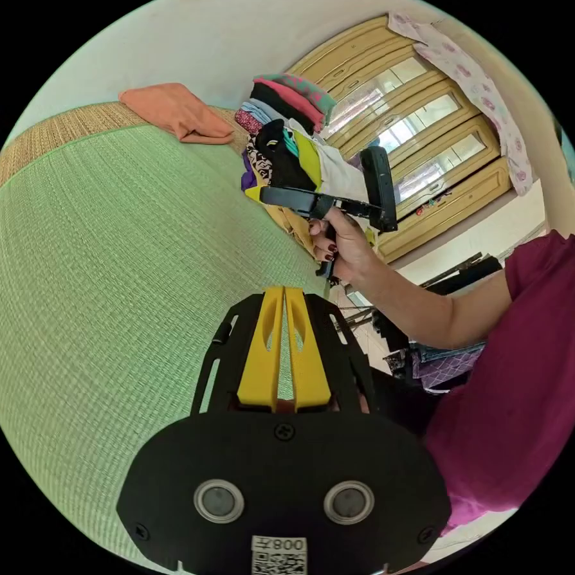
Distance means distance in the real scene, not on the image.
Please estimate how far the spot at pixel [226, 164] lies from the spot at pixel [320, 303]. -> roughly 53.9 centimetres
Distance from the spot at pixel [247, 399] to the spot at pixel [204, 155]? -> roughly 57.2 centimetres
Let me know whether the spot at pixel [320, 303] is farther from the camera than 20 centimetres. Reply YES or NO. -> NO
Given the spot at pixel [333, 346] and the spot at pixel [158, 291], return the one closer to the camera. -> the spot at pixel [333, 346]
What depth does the camera see the spot at pixel [226, 164] at? -> roughly 44.5 centimetres
please estimate depth for the spot at pixel [204, 155] -> roughly 39.6 centimetres
How far from the spot at pixel [339, 389] is the spot at pixel [333, 346]? -> roughly 2.2 centimetres
